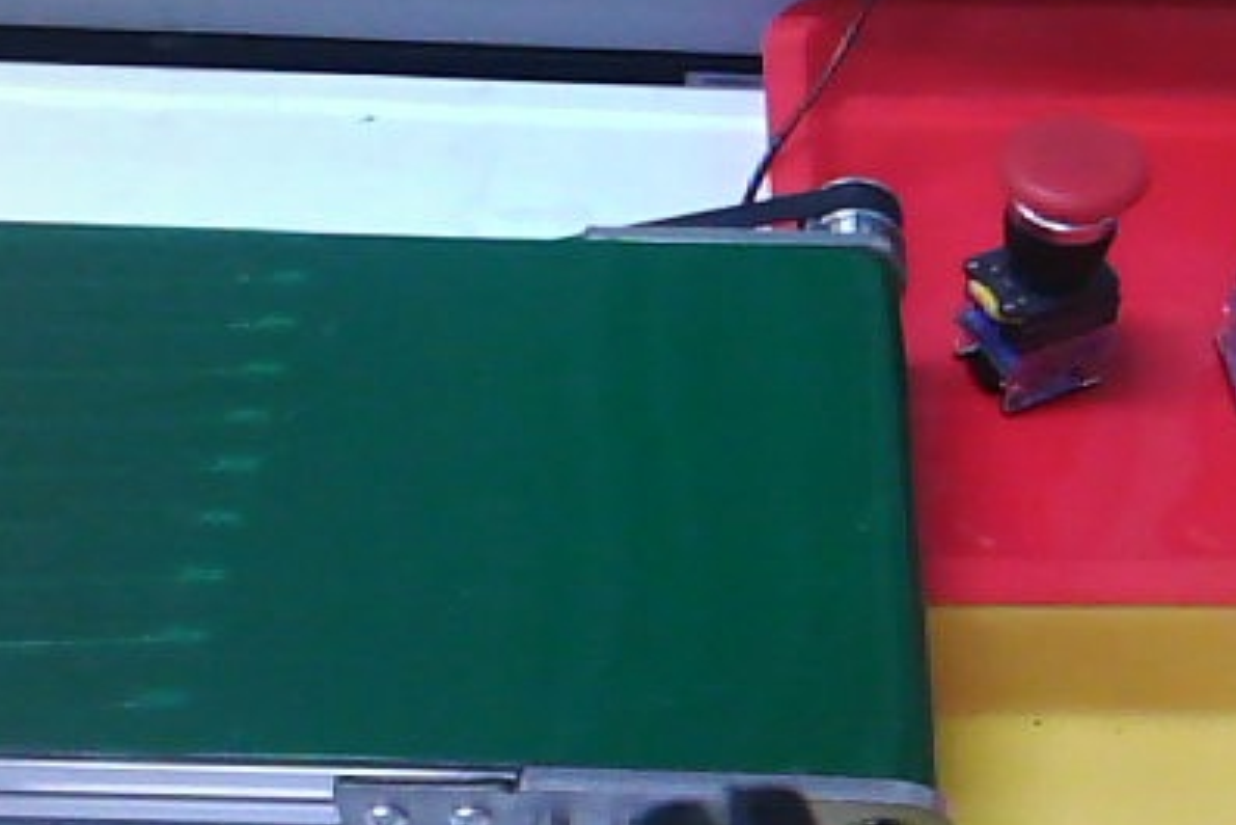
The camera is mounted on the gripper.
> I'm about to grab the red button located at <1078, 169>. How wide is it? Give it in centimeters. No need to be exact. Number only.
4
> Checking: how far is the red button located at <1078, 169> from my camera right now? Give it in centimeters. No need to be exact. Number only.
38
